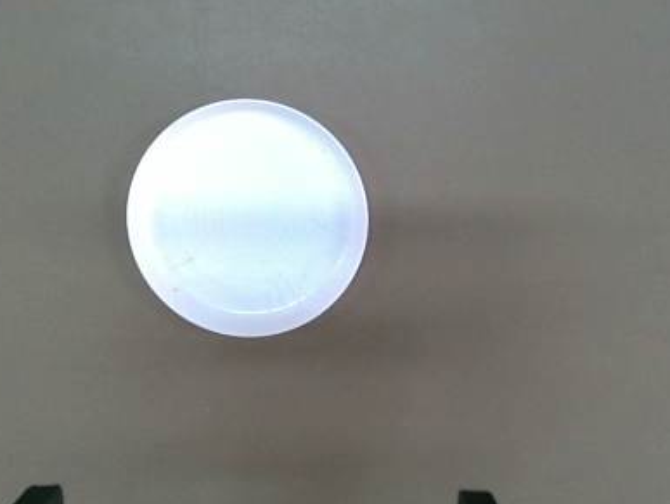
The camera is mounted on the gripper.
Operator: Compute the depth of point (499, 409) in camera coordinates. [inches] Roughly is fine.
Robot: 23
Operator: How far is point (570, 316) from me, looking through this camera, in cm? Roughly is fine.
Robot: 56
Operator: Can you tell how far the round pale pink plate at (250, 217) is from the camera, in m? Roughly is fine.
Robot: 0.52
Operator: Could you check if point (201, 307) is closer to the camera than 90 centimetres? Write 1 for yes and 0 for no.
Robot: 1
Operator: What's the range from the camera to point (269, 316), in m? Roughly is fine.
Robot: 0.53
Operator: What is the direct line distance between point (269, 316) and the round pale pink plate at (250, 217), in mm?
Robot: 80
